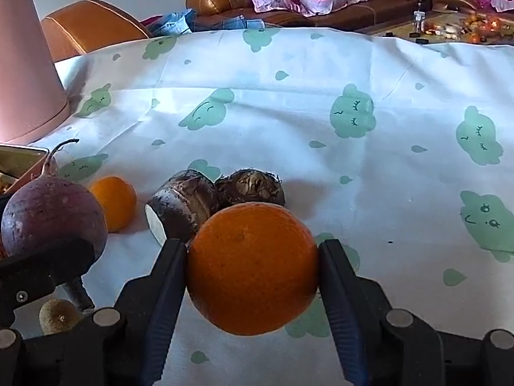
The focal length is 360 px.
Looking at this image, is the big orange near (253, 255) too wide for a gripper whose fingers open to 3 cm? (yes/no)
Yes.

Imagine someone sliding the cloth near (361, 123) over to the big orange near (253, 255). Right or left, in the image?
left

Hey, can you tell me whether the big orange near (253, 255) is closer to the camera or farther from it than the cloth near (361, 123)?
closer

